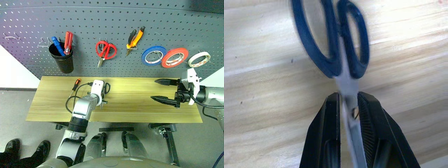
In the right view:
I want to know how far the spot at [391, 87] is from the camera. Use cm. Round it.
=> The camera is 15 centimeters from the spot at [391, 87].
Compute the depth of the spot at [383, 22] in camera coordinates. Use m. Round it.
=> Close to 0.16 meters.
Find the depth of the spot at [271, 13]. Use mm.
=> Roughly 141 millimeters from the viewpoint.
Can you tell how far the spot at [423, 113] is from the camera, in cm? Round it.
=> It's roughly 15 centimeters from the lens.
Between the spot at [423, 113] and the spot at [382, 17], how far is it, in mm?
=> 120 millimeters or so.
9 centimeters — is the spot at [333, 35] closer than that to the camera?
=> nope
